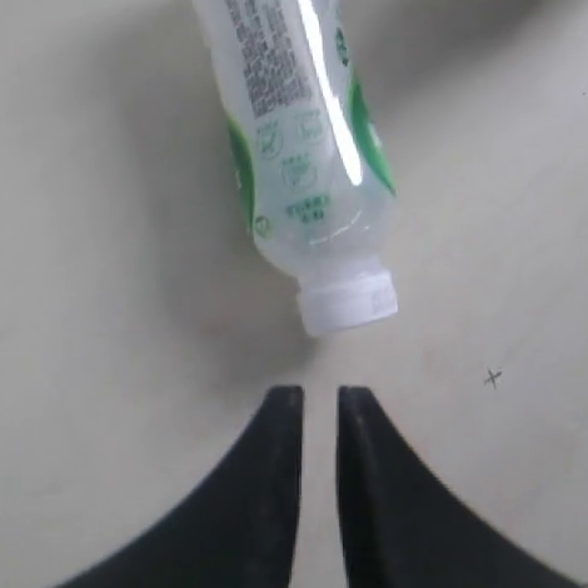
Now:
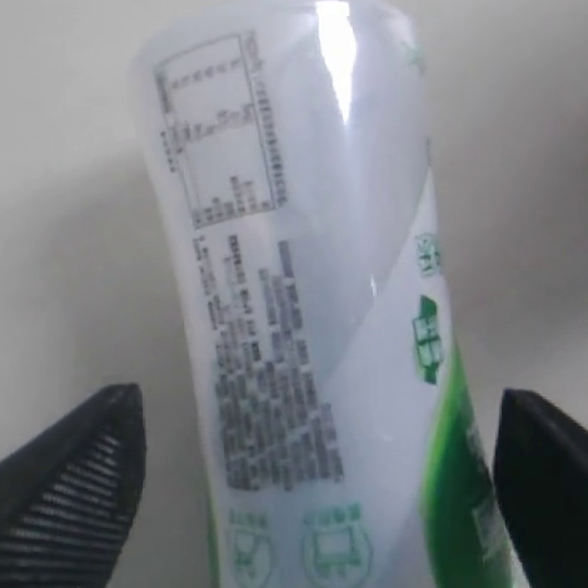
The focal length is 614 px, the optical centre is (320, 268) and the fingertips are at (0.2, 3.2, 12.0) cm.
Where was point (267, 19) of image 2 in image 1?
out of view
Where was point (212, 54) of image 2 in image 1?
out of view
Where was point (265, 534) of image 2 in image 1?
[277, 129]
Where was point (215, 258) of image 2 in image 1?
[240, 4]
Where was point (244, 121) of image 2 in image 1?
out of view
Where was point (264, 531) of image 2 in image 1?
[277, 128]
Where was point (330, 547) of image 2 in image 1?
[309, 126]
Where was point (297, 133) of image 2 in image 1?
out of view
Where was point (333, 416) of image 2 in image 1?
[305, 70]
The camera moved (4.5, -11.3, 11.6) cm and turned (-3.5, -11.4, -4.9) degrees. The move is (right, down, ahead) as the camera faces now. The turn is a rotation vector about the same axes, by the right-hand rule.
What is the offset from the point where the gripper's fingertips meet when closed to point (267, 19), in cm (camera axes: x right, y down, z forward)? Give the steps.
Match in image 1: out of view, so can't triangulate
Depth: about 10.6 cm
Right of the camera = (x - centre x) * depth / focal length = (267 - 320) * 10.6 / 614 = -0.9 cm
Down from the camera = (y - centre y) * depth / focal length = (19 - 268) * 10.6 / 614 = -4.3 cm
Offset = (right, down, depth) - fingertips = (-0.9, -4.3, 10.6) - (0.2, 3.2, 12.0) = (-1.1, -7.5, -1.4) cm
Is that point where the fingertips would close? no
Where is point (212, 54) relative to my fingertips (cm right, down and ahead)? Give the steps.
Match in image 1: out of view, so can't triangulate
Depth: about 10.8 cm
Right of the camera = (x - centre x) * depth / focal length = (212 - 320) * 10.8 / 614 = -1.9 cm
Down from the camera = (y - centre y) * depth / focal length = (54 - 268) * 10.8 / 614 = -3.8 cm
Offset = (right, down, depth) - fingertips = (-1.9, -3.8, 10.8) - (0.2, 3.2, 12.0) = (-2.1, -7.0, -1.2) cm
Is that point where the fingertips would close? no
